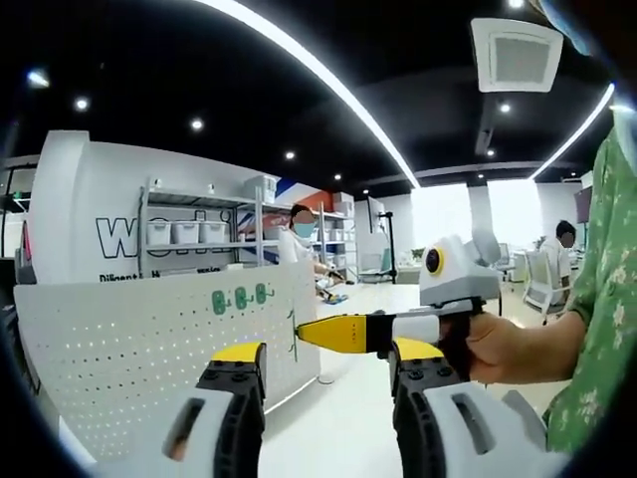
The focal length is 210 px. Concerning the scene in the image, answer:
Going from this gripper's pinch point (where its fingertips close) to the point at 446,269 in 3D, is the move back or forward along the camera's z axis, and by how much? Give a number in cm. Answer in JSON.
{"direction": "forward", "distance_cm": 3.6}

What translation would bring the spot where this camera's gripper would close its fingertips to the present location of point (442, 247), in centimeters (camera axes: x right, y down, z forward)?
(10.9, -4.7, 4.4)

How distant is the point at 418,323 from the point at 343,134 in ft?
11.616

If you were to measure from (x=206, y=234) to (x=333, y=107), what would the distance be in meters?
2.259

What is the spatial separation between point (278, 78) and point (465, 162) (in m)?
4.467

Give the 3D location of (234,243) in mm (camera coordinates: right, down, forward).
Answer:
(-1055, -5, 2336)

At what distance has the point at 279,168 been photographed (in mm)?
3859

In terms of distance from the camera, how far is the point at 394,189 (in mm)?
5964

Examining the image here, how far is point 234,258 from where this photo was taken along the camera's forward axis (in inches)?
116.59

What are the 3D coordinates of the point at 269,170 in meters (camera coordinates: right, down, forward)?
(-1.010, -1.356, 3.656)

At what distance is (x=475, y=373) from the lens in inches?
5.07

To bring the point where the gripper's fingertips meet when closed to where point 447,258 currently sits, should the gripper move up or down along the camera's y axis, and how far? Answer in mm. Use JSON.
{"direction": "up", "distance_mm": 38}

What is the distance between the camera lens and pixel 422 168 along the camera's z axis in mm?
4460

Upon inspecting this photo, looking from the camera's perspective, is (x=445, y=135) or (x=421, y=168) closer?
(x=445, y=135)

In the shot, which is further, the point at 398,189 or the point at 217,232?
the point at 398,189

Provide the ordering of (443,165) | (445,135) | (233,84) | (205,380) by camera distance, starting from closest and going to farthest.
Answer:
(205,380) < (233,84) < (445,135) < (443,165)

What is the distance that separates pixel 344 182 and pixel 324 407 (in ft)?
18.044

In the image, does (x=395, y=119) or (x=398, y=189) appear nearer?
(x=395, y=119)

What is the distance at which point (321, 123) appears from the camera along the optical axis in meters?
2.779

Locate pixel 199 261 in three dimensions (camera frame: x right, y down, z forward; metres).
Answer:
(-1.665, 0.234, 2.471)

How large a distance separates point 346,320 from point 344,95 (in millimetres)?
2094

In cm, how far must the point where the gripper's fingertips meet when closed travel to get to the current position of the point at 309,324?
1.8

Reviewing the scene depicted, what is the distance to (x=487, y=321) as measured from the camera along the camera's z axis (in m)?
0.124

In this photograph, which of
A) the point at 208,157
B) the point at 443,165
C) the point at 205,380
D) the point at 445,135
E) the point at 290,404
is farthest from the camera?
the point at 443,165

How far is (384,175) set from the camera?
506.8cm

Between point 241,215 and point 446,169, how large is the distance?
449.5 cm

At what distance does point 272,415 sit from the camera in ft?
1.229
